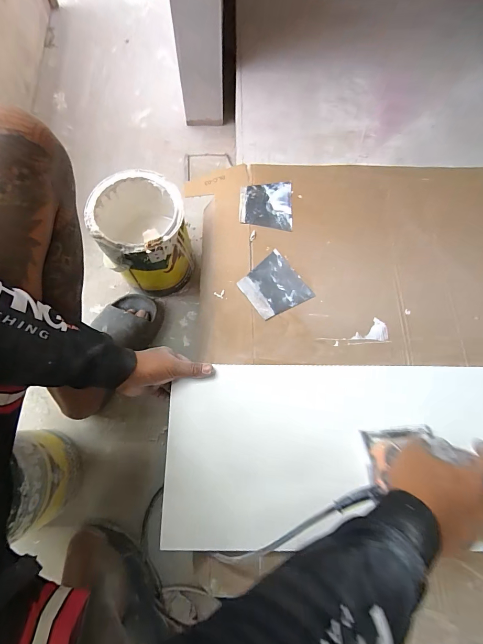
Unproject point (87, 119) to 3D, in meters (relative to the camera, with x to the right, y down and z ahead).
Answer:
(-0.432, -0.567, 0.866)

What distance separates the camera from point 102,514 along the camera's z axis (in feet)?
1.912

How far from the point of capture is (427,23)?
80.2cm

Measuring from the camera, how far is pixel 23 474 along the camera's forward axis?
430 millimetres

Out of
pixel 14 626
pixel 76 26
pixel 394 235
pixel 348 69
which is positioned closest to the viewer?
pixel 14 626

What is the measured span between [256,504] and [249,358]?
20.7 centimetres

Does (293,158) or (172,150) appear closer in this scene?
(293,158)

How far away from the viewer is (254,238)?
1.933 ft

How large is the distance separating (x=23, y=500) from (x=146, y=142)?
2.770ft

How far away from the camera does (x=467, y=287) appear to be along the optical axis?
59.3cm

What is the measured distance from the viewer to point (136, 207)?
0.670 meters

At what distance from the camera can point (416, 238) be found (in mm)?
623

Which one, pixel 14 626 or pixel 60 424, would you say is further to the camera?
pixel 60 424

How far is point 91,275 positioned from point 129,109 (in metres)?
0.518

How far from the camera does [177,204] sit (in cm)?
54.5

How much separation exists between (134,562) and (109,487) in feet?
0.431

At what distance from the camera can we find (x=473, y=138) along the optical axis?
0.686 m

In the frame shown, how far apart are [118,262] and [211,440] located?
13.30 inches

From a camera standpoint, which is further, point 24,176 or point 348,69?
point 348,69

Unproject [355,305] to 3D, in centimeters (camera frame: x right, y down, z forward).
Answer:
(19.9, -2.9, 55.7)

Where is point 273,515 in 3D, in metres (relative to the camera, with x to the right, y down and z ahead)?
(0.042, 0.254, 0.425)

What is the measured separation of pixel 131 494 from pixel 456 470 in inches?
21.09

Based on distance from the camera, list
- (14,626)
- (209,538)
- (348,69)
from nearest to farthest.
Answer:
(14,626) → (209,538) → (348,69)
